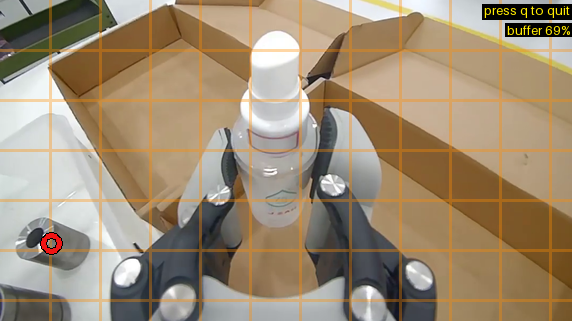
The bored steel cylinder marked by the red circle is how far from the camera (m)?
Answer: Maybe 0.213 m.
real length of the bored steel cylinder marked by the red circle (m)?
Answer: 0.062 m.
